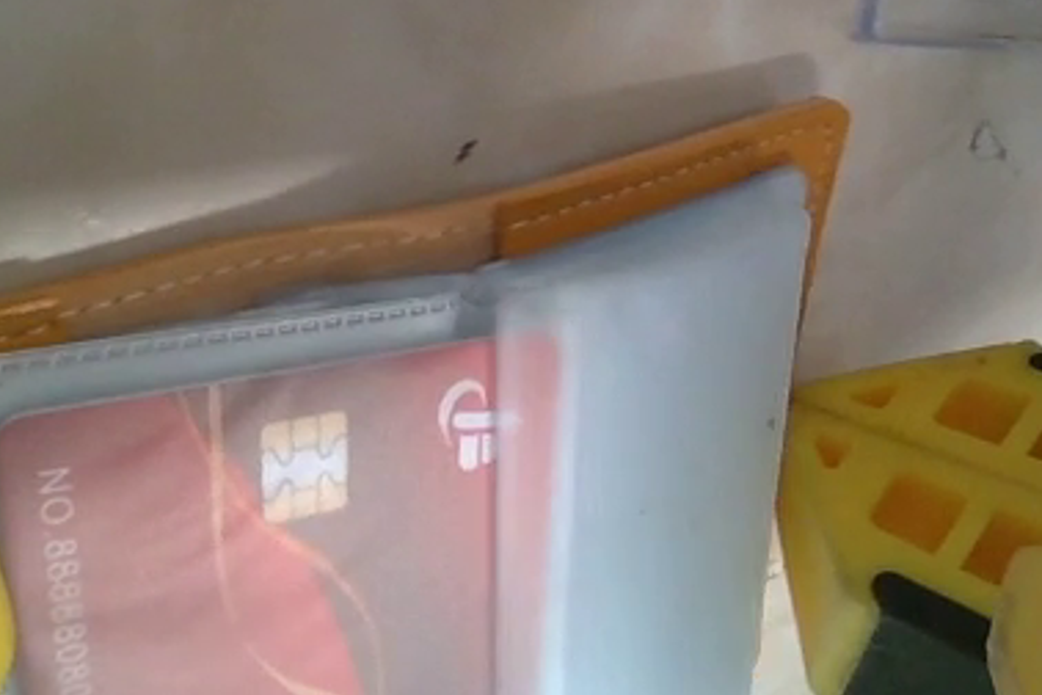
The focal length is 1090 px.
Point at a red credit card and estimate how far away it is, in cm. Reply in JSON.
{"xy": [246, 630], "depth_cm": 10.4}
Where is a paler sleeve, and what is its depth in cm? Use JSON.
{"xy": [643, 492], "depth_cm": 12.6}
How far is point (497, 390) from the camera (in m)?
0.11
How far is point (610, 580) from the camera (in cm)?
12.7
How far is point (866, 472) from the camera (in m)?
0.14
